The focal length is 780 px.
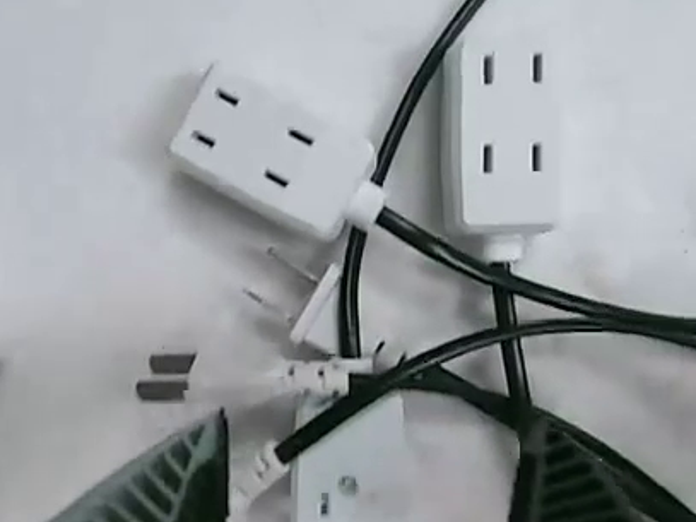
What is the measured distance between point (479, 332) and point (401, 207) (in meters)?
0.037

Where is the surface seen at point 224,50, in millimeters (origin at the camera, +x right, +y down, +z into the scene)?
(-30, -52, 192)

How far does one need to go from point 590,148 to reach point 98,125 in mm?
124

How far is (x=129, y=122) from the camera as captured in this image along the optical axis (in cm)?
19.3

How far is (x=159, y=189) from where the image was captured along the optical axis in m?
0.196

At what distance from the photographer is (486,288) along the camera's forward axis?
0.206m

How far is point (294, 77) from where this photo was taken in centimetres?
19.4

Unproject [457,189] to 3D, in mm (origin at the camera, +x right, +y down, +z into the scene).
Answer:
(27, -18, 198)

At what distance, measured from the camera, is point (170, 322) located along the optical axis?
20.1 cm

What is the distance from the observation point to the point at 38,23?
0.619 ft

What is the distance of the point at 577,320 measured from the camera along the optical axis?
204 mm

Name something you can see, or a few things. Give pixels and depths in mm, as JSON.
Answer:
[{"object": "dark-pronged plug", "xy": [168, 391], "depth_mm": 201}, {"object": "small socket block", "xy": [341, 498], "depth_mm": 193}, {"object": "straight socket block", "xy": [501, 134], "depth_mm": 198}, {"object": "tilted socket block", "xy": [276, 151], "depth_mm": 185}, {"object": "white plug", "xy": [308, 305], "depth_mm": 195}]

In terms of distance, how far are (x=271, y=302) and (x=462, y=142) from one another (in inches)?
2.44

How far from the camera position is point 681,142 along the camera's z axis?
0.206 m

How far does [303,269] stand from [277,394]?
0.106 ft
